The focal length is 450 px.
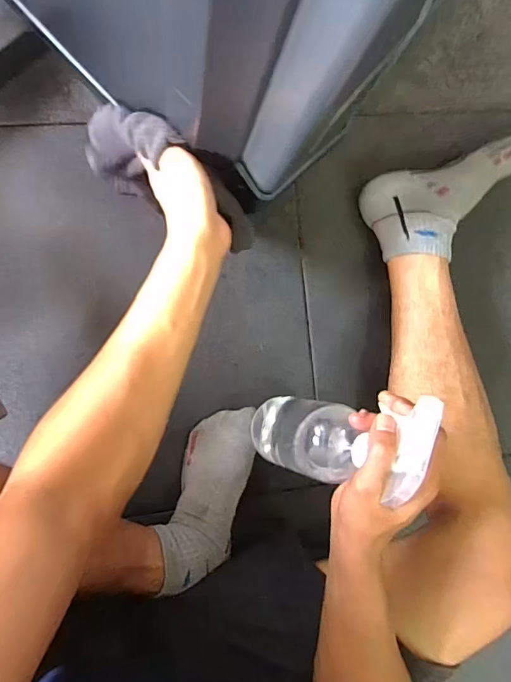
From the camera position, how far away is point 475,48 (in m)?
0.623

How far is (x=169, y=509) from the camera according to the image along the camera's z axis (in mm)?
537

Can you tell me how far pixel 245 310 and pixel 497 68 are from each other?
490 millimetres

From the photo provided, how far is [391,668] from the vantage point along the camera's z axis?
0.381 meters

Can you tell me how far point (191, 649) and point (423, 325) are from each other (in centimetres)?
43.1

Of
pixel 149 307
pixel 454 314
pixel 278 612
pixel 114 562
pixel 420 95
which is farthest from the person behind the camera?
pixel 420 95

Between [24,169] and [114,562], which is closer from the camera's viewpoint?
[114,562]

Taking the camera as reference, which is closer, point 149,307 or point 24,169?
point 149,307

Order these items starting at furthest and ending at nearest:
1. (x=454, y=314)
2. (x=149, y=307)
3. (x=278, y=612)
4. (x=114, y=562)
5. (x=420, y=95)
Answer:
(x=420, y=95) → (x=454, y=314) → (x=278, y=612) → (x=114, y=562) → (x=149, y=307)

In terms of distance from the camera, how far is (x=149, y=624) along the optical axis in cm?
46.2

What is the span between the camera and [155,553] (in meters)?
0.461

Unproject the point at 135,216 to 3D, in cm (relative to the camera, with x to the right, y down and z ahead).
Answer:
(-14.8, -15.2, 55.2)

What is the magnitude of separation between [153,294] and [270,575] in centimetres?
34.2

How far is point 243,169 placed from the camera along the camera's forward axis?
1.338 feet

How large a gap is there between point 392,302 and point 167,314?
1.051 ft

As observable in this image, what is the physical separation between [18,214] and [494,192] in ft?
2.122

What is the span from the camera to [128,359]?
34.8cm

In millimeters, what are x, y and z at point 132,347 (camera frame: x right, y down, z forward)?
(-96, 5, 353)

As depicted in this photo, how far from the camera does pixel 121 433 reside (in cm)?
33.7

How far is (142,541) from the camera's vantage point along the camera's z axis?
45.3cm

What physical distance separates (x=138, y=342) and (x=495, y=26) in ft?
2.172

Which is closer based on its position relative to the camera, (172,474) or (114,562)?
(114,562)

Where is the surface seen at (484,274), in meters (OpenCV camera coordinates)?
(0.345, -0.099, 0.678)
